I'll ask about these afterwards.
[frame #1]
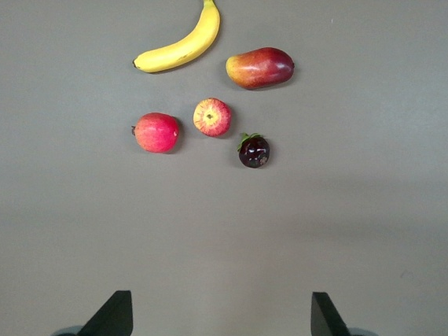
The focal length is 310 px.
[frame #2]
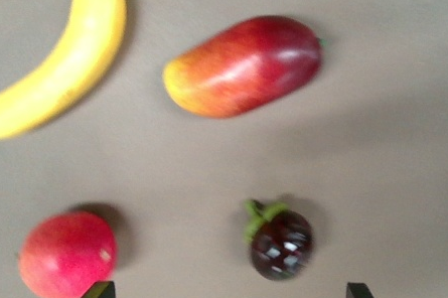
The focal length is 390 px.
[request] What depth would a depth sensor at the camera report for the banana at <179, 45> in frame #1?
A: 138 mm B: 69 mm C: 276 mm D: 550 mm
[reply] D
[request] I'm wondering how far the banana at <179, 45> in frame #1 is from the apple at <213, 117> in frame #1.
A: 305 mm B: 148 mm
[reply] B
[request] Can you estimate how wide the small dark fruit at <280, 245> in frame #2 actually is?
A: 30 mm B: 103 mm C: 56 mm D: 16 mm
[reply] C
